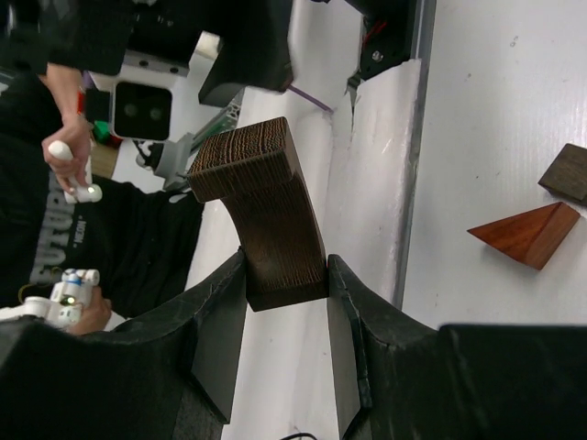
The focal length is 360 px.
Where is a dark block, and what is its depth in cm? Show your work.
Pixel: (266, 215)
Edges: (232, 130), (284, 306)
Span in the image = √((284 - 232)² + (306 - 130)²) = 184 px
True span ≈ 6.7 cm
Depth = focal length · true span / span in the image = 360 · 6.7 / 184 = 13.1 cm
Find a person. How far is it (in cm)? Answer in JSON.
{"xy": [101, 229], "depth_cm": 92.3}
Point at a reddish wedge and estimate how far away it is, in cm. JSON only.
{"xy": [527, 234], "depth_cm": 21.5}
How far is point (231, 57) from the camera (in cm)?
21.1
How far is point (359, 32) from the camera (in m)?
0.507
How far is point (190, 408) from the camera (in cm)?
7.6
